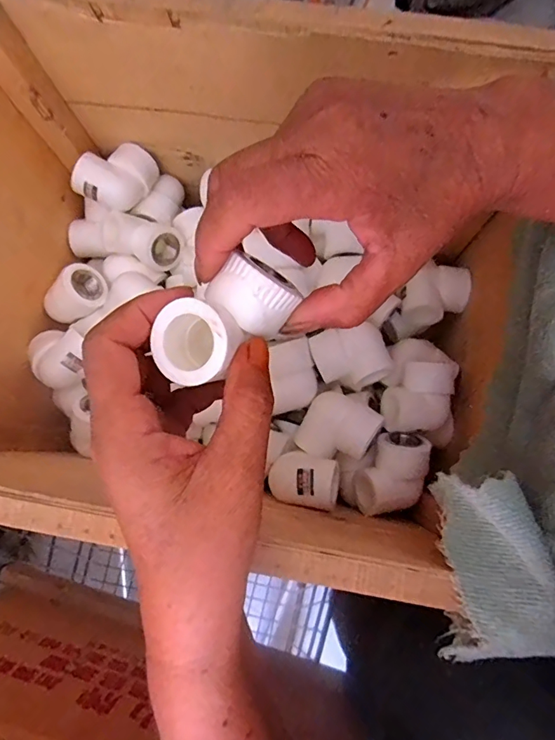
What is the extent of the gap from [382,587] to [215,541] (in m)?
0.096

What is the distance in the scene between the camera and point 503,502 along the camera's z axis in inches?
8.07

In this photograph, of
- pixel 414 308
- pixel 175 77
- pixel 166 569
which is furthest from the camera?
pixel 414 308

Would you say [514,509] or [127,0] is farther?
[127,0]

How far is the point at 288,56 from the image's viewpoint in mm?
312

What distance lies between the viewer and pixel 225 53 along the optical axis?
29.7 cm

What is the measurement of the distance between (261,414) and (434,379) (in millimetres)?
226

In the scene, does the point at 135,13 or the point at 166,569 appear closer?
the point at 166,569

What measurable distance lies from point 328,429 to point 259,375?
0.190 meters

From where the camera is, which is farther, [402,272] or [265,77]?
[265,77]

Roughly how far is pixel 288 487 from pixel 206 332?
183mm

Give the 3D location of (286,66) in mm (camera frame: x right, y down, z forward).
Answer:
(6, -210, 319)

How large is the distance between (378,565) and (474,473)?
9.5 cm

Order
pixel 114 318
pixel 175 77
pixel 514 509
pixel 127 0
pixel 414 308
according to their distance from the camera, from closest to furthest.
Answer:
pixel 114 318
pixel 514 509
pixel 127 0
pixel 175 77
pixel 414 308

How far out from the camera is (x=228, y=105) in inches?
13.62

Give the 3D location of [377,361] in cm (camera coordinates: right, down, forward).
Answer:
(7.8, -0.7, 36.0)

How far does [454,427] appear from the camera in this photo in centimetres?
39.6

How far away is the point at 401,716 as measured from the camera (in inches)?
13.20

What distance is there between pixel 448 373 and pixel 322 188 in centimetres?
24.3

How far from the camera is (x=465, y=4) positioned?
207.7 centimetres

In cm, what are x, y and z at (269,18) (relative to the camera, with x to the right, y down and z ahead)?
(-0.5, -20.1, 26.3)

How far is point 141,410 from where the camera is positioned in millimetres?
171

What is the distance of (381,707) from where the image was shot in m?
0.339
